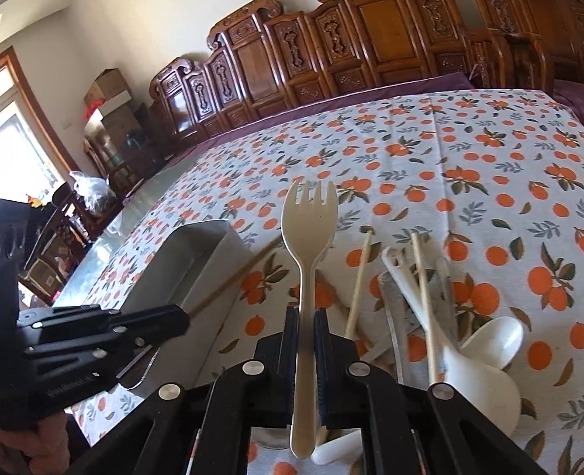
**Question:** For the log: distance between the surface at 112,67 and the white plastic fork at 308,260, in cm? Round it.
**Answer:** 263 cm

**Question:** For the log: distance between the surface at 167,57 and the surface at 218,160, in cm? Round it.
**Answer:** 146 cm

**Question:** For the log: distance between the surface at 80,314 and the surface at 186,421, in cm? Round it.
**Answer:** 14 cm

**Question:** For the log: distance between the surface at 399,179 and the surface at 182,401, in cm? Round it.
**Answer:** 32 cm

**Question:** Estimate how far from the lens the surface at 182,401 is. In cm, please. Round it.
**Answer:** 6 cm

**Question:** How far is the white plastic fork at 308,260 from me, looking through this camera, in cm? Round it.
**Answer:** 14 cm

